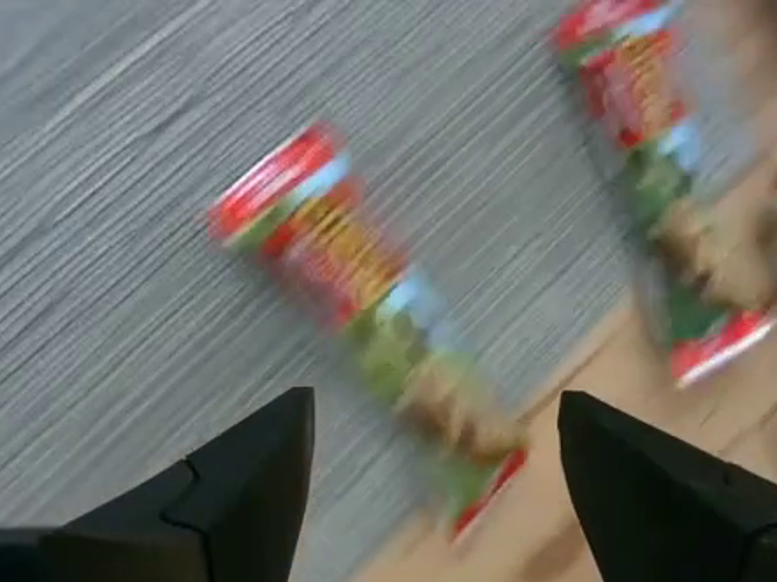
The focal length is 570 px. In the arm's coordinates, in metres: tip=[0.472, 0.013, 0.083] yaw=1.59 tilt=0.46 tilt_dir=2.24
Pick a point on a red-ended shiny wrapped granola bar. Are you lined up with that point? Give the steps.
Red-ended shiny wrapped granola bar: pixel (364, 326)
Spot straight below the gripper: (360, 377)
Error right in the picture ≈ 0.000 m
Error up in the picture ≈ 0.015 m
Picture right, in the arm's axes = (cos(yaw), sin(yaw)) = (cos(1.59), sin(1.59)) = (-0.019, 1.000)
Picture up, in the arm's axes = (-sin(yaw), cos(yaw)) = (-1.000, -0.019)
Move = error right · picture right + error up · picture up = 0.000 · (-0.019, 1.000) + 0.015 · (-1.000, -0.019) = (-0.015, 0.000) m
Goal = tip + move = (0.472, 0.013) + (-0.015, 0.000) = (0.457, 0.013) m
Length of the move = √((-0.015)² + 0.000²) = 0.015 m
Lined up (within 0.02 m)? 0.015 < 0.02, so yes
